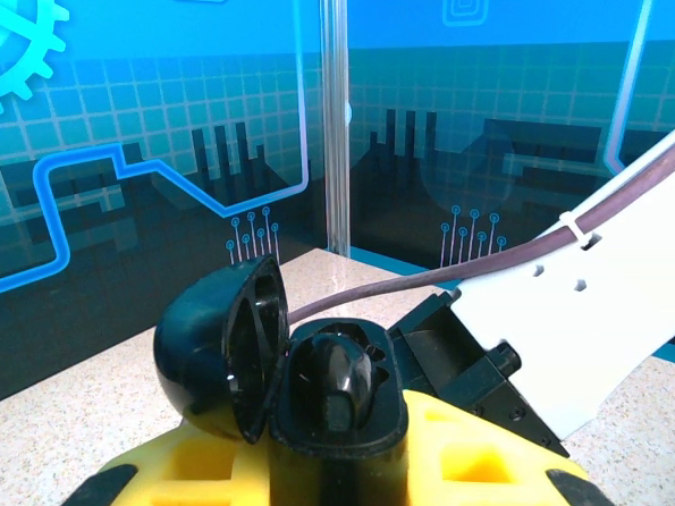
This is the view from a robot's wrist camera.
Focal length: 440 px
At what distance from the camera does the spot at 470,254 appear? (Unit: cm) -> Depth: 83.0cm.
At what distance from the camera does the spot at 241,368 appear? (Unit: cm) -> Depth: 6.9cm.
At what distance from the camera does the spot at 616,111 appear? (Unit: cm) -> Depth: 61.0cm.
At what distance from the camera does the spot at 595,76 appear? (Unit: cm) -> Depth: 61.4cm.
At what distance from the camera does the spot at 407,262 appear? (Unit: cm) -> Depth: 93.2cm.
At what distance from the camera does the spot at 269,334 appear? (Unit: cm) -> Depth: 8.5cm.
